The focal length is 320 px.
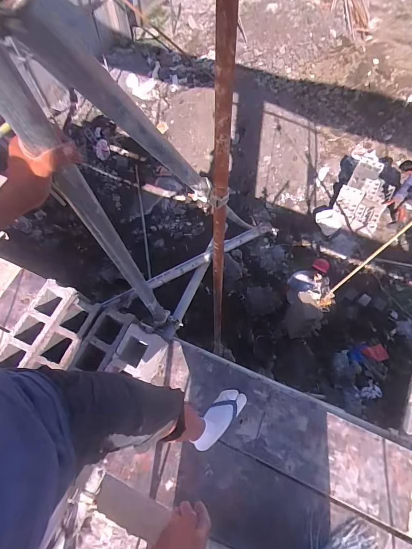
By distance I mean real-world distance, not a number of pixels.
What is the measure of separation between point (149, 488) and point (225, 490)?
23.8 centimetres

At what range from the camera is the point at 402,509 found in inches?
38.87

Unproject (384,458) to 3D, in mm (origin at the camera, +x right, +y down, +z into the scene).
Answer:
(578, 593, 1046)

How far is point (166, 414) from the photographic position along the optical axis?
693mm

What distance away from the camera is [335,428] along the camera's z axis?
1090 mm

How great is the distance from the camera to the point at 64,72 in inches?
13.65

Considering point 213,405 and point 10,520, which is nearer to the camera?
point 10,520

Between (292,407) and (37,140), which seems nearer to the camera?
(37,140)

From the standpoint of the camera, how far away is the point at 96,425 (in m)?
0.584

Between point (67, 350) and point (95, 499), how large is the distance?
48.0cm

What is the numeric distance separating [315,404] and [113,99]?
1120 mm

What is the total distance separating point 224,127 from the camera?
80.6cm

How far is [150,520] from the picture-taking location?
3.465 ft

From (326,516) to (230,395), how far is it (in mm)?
443

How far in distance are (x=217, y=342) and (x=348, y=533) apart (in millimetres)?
1252

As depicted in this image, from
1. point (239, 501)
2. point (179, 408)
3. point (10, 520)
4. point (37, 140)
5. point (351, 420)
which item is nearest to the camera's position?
point (10, 520)

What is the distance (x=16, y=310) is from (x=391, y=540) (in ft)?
4.738

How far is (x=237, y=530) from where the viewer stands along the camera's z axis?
3.212 feet

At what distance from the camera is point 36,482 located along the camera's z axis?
362mm

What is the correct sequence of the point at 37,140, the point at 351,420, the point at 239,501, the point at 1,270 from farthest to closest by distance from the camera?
the point at 1,270 → the point at 351,420 → the point at 239,501 → the point at 37,140

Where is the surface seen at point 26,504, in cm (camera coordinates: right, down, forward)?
(-18.2, 23.4, 33.8)

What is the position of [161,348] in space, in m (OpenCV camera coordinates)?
(-0.150, 0.250, 1.097)

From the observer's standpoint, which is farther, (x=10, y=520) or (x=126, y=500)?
(x=126, y=500)
